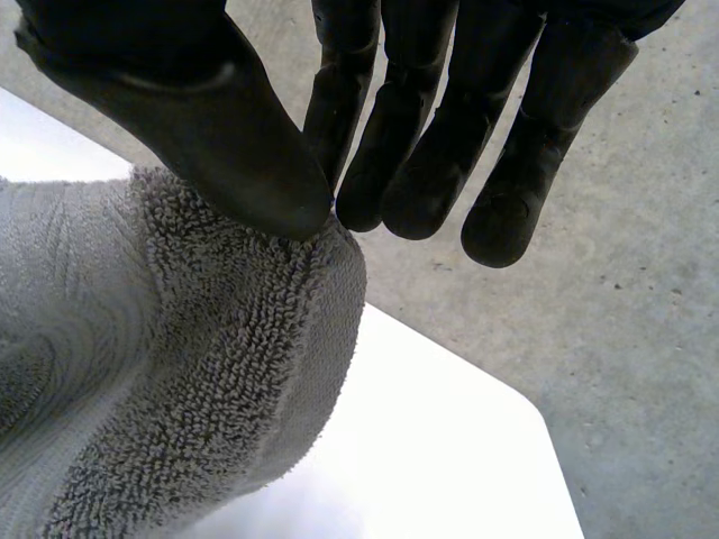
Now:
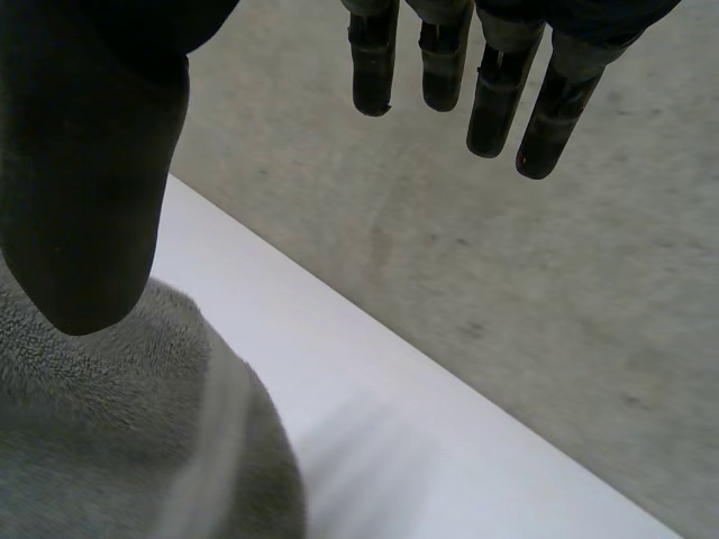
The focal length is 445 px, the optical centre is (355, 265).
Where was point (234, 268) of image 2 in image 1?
[78, 171]
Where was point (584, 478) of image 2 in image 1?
[404, 331]
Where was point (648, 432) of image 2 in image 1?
[449, 289]
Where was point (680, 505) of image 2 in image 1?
[472, 341]
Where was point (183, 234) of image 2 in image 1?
[18, 138]
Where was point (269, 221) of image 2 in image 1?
[117, 134]
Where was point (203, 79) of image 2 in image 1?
out of view
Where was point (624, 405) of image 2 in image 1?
[431, 270]
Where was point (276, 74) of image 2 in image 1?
out of view
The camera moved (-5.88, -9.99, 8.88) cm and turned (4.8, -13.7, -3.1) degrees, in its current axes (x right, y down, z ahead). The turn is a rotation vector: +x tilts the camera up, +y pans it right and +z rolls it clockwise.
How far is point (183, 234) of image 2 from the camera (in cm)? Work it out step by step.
Same point in image 1: (18, 138)
Lens distortion: small
With the camera's turn undone = (18, 138) rotated by (-4.8, 13.7, 3.1) degrees = (172, 178)
Shift in y = 178 - 234 = -56 px
Pixels from centre = 178 - 265 = -87 px
Depth = (focal length × move down - pixels from centre × move ahead) / shift = (445 × (-9.99) - (-87) × 8.88) / (-56) = (-4445.55 - (-772.56)) / (-56) = -3672.99 / (-56) = 65.6 cm
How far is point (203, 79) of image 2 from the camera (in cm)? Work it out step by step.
Same point in image 1: out of view, so can't triangulate
Depth ≈ 78.5 cm
